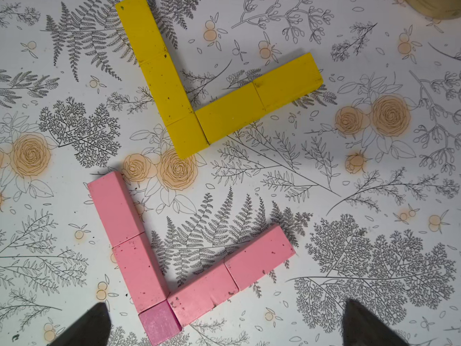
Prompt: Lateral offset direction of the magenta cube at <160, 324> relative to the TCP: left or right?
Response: left

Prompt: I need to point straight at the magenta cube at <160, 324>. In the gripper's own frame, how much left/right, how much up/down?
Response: left by 60mm / down by 118mm

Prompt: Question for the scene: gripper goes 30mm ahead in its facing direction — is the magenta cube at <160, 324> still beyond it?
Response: yes

